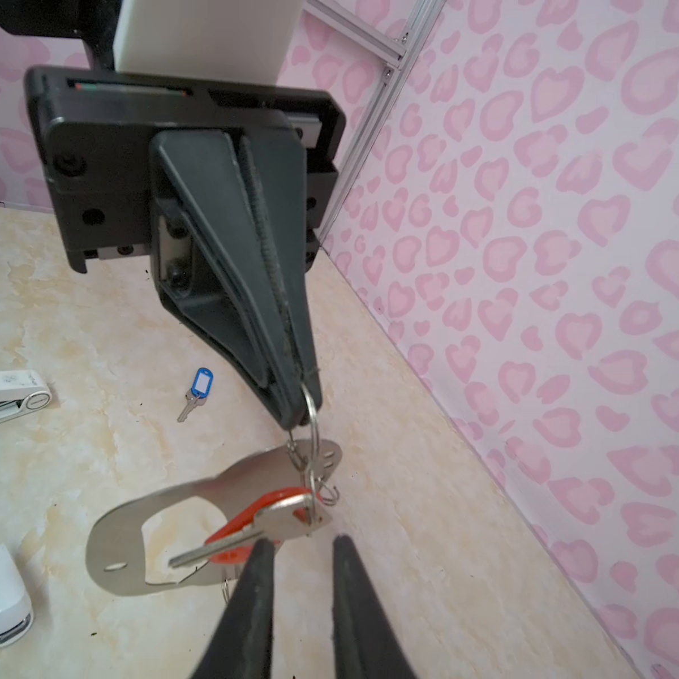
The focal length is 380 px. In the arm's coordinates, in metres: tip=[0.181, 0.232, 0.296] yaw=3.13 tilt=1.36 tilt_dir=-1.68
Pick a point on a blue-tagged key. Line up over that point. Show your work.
Blue-tagged key: pixel (198, 392)
Spot straight below the gripper: below the picture
Gap right in the picture ~ -0.012 m
Gap up in the picture ~ 0.290 m
Picture right, in the arm's axes = (cos(yaw), sin(yaw)) = (cos(3.13), sin(3.13)) = (-1.000, 0.012)
Picture up, in the arm's axes = (-sin(yaw), cos(yaw)) = (-0.012, -1.000)
Move = gap right * picture right + gap up * picture up = -0.012 * (-1.000, 0.012) + 0.290 * (-0.012, -1.000) = (0.009, -0.290) m
Goal = tip + move = (0.181, 0.232) + (0.009, -0.290) = (0.190, -0.058) m
Distance to move = sqrt(0.009**2 + (-0.290)**2) = 0.290 m
Lined up before moving (within 0.02 m)? 0.290 >= 0.02, so no
